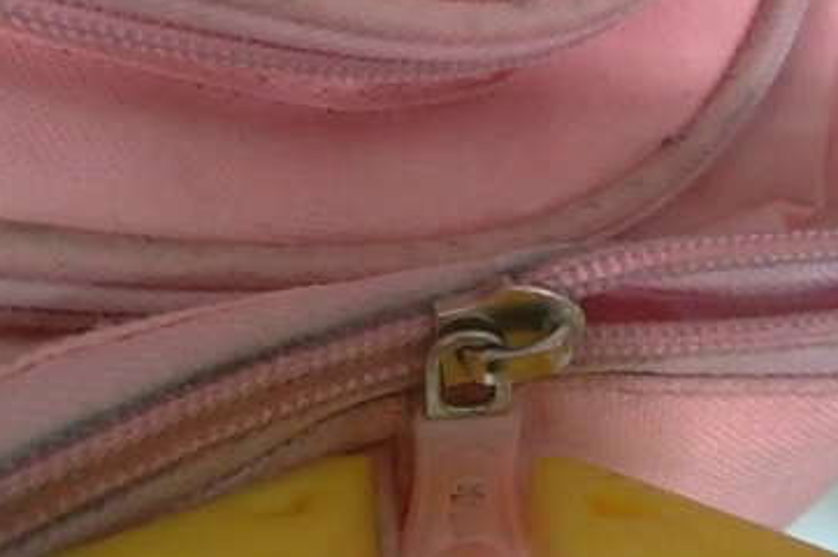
| the metal slider span across | 13 mm |
| depth reading for the metal slider | 83 mm |
